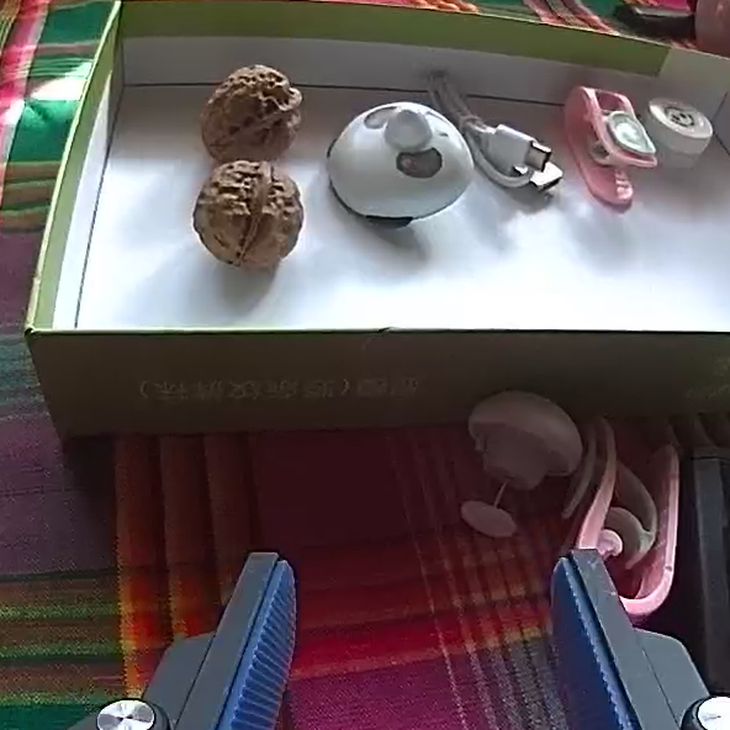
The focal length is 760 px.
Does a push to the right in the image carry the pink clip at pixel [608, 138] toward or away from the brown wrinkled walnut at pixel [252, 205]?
away from
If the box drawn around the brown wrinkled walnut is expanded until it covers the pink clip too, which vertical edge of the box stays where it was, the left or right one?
left
